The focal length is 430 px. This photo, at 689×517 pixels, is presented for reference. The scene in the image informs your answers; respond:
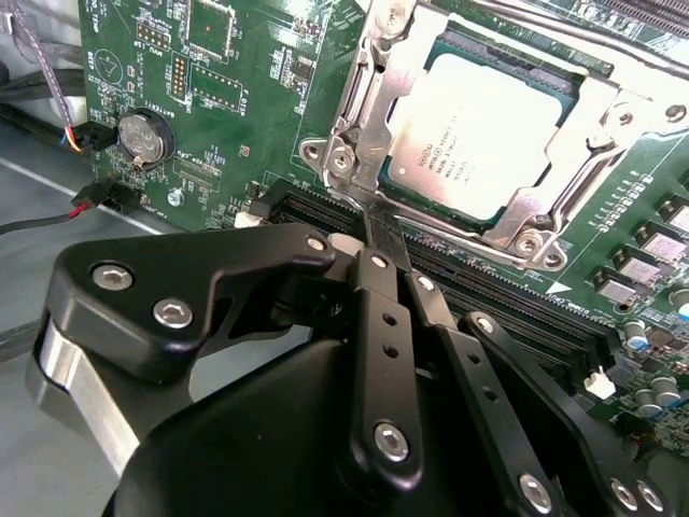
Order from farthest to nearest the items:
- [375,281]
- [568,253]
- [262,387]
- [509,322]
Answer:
[509,322], [568,253], [375,281], [262,387]

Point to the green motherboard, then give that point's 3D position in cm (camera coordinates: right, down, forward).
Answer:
(258, 65), at (-2.8, -6.4, 14.2)

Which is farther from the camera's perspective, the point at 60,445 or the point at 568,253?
the point at 568,253

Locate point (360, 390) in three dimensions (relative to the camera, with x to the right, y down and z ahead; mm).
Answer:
(3, 22, 70)

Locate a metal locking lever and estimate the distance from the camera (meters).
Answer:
(359, 106), 0.133 meters

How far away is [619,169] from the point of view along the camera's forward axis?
126 mm

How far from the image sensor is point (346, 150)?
5.63 inches

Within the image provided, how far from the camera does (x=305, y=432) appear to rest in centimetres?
6.7

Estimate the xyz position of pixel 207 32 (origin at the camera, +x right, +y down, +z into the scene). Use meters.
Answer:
(-0.045, -0.075, 0.141)

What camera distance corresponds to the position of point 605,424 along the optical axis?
18.8 cm

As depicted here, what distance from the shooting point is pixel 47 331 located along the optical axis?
0.237 feet

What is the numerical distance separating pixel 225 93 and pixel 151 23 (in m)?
0.03

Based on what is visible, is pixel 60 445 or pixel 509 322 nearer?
pixel 60 445

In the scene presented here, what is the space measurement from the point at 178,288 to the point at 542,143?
0.11m

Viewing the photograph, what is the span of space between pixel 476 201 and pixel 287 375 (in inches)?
3.56

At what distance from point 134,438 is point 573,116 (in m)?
0.13

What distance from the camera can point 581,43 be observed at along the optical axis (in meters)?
0.11

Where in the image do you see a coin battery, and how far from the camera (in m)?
(142, 139), 0.166 m

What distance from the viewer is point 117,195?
0.19 meters

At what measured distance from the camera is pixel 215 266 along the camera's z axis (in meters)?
0.09
